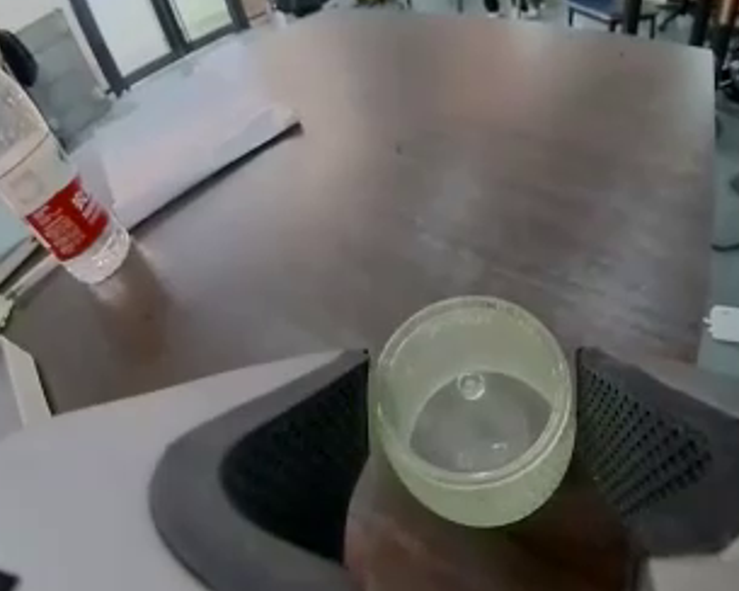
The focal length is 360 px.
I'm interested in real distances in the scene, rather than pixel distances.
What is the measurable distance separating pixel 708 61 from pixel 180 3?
4.376 metres

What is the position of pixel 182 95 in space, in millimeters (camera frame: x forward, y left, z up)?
(500, 302, 279)

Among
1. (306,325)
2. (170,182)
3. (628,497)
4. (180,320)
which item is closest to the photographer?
(628,497)

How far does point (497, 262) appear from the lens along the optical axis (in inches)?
8.90

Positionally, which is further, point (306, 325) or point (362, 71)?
point (362, 71)

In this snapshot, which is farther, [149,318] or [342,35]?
[342,35]

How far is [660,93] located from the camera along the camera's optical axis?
263 mm

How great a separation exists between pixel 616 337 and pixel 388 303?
0.442 feet

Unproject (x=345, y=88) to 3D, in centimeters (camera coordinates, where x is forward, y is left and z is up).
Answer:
(40.9, 4.1, 24.9)

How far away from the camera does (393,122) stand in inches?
13.48

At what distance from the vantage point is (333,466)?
3.71 inches

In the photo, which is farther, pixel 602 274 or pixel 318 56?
pixel 318 56

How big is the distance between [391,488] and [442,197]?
19.4 cm

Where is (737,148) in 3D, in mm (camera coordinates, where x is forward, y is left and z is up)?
(1048, -1673, 556)

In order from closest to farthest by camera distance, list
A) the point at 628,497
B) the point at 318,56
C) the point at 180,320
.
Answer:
the point at 628,497 → the point at 180,320 → the point at 318,56

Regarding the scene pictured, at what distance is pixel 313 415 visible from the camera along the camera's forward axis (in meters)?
0.084

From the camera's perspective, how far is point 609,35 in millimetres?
352

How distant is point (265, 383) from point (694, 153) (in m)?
0.345

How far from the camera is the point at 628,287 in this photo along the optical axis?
0.189 m

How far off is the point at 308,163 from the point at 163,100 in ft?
1.187

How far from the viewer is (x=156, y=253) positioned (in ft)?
1.051

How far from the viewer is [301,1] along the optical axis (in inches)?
84.81

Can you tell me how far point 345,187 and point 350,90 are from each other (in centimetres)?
18.5
